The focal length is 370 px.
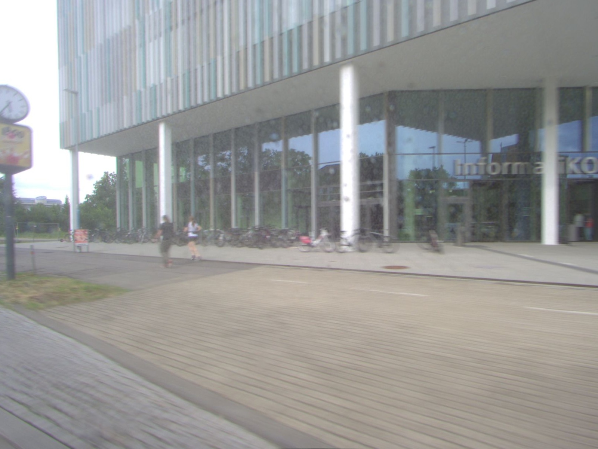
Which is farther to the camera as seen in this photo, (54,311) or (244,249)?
(244,249)

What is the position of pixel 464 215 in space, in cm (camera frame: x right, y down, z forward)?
(877, -46, 1905)

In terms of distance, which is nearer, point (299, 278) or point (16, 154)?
point (299, 278)

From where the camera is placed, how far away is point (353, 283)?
27.4 ft

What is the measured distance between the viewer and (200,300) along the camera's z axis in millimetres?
7204

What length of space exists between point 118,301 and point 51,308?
1.16m

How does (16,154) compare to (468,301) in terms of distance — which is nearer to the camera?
(468,301)

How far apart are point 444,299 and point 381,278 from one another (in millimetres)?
2533

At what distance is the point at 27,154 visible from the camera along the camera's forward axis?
11088 mm

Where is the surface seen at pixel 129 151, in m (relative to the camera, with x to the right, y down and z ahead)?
(-15.84, -6.58, 35.31)

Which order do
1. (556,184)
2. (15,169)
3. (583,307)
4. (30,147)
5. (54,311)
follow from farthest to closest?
1. (556,184)
2. (30,147)
3. (15,169)
4. (54,311)
5. (583,307)

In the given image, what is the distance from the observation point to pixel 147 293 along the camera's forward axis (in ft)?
26.5

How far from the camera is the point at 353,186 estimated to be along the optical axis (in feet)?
52.9

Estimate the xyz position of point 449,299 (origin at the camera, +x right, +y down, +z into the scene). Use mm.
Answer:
(2678, 1283, 6363)

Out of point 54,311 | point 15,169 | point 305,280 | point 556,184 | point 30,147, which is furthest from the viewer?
point 556,184

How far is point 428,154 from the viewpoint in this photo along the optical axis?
19.3 meters

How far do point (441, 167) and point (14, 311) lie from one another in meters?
18.2

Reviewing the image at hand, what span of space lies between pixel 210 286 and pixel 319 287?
8.54 ft

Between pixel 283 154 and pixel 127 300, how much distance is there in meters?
17.5

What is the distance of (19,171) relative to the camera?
11015 millimetres

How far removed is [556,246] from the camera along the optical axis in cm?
1659

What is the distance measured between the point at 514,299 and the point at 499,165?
1490cm

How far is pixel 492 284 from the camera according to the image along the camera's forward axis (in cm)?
767
